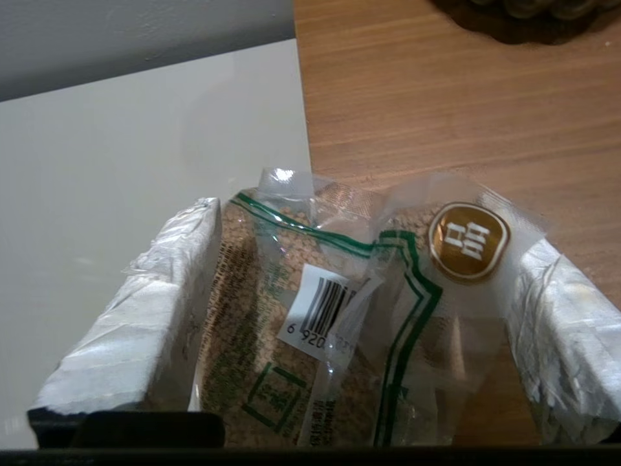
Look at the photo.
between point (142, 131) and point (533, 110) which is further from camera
Point (142, 131).

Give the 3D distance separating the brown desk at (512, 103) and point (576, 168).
35 mm.

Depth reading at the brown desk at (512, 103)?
163 mm.

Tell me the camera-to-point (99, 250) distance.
331 mm.

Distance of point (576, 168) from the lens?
154 mm.

